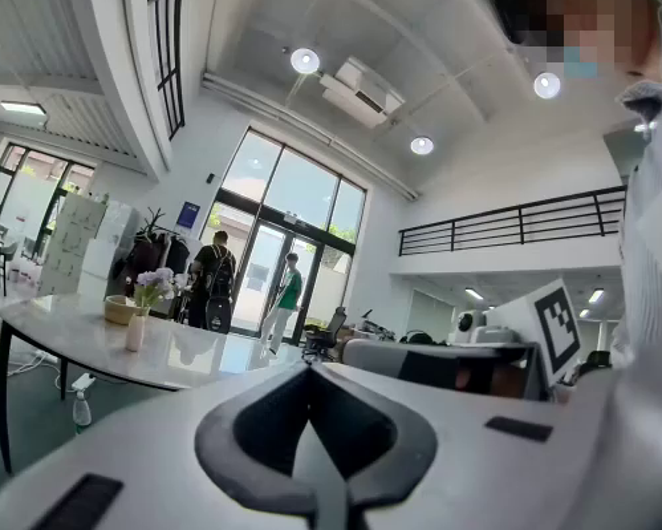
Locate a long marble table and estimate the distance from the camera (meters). (x=200, y=371), 0.6 meters
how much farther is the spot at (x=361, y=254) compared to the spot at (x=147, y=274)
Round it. about 4.4 meters
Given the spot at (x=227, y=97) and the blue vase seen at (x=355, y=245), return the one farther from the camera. no blue vase in this image
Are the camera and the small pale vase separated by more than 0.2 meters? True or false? true
